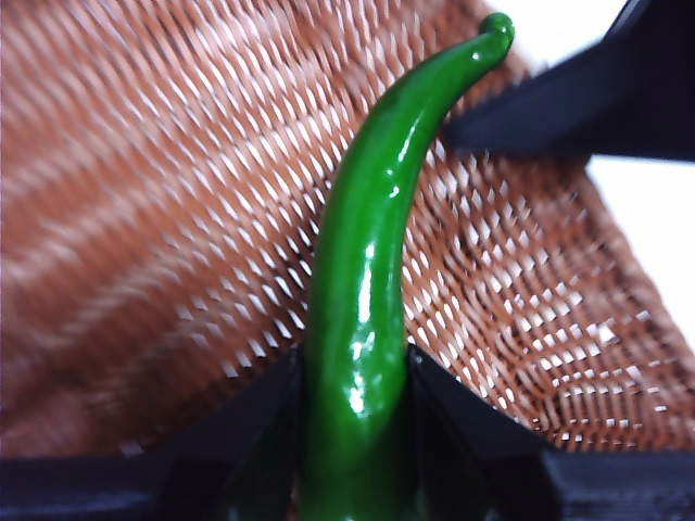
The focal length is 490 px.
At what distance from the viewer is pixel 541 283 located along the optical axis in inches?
8.28

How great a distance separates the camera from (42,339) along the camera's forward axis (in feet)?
0.45

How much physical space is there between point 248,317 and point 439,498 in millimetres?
87

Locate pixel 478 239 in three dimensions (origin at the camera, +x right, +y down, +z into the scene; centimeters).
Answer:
(5.1, -0.9, 20.7)

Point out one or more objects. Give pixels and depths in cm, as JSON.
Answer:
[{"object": "cucumber", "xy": [375, 272], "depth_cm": 11.5}]

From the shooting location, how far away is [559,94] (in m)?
0.17

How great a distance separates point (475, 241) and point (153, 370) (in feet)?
0.43

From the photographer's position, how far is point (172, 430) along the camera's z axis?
14.6 cm

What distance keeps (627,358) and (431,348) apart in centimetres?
8.3

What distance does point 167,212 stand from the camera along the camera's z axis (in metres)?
0.16

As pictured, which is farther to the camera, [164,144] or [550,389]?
[550,389]

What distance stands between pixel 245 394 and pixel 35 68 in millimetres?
121

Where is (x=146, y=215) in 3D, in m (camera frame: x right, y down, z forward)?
(-0.065, -0.014, 0.154)

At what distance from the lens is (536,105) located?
0.17 meters

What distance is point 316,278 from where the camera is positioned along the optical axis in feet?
0.39

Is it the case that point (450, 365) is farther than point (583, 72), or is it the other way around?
point (450, 365)

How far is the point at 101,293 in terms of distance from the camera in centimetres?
14.4
